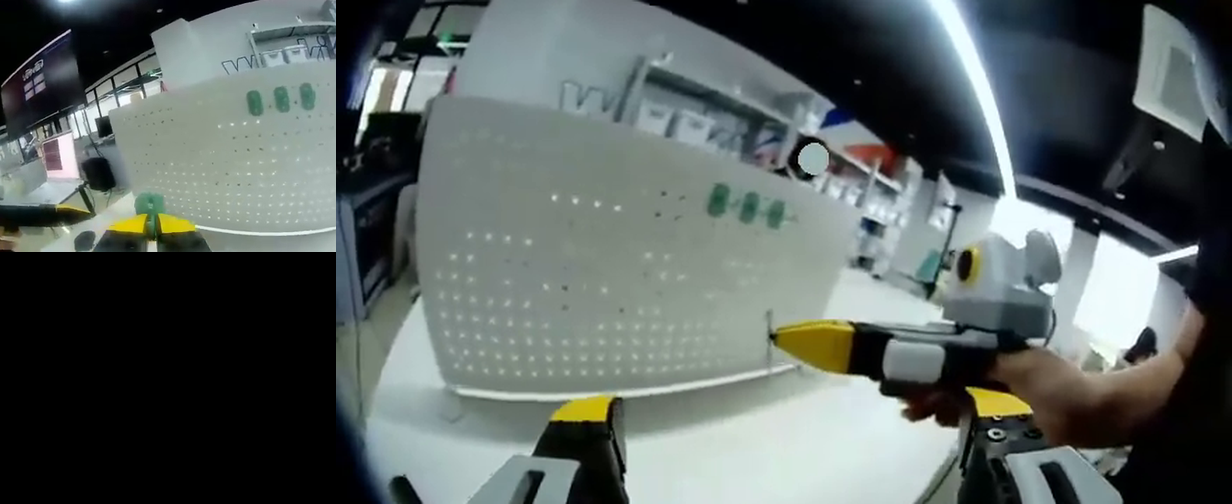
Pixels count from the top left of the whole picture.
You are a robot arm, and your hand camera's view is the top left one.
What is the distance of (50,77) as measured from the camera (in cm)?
52.6

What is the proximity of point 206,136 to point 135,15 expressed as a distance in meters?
2.727

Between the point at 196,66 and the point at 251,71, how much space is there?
2.631 meters

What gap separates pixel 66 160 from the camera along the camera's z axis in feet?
2.136

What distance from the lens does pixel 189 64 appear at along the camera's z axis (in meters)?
2.717

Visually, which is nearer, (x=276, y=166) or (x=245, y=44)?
(x=276, y=166)

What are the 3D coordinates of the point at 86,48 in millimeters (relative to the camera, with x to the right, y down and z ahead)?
(-1617, -1656, 2799)

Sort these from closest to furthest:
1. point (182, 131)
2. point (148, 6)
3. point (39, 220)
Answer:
point (39, 220)
point (182, 131)
point (148, 6)

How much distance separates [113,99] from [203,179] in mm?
5063

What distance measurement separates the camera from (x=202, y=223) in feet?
1.243

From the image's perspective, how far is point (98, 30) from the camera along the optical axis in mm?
2344

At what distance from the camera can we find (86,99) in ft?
1.760

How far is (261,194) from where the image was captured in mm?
278

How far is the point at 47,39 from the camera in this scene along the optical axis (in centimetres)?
195.0

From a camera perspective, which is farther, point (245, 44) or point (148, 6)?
point (245, 44)

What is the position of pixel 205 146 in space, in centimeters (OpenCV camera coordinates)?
(7.7, 4.2, 32.8)

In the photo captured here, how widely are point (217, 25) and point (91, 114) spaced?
5.194 m
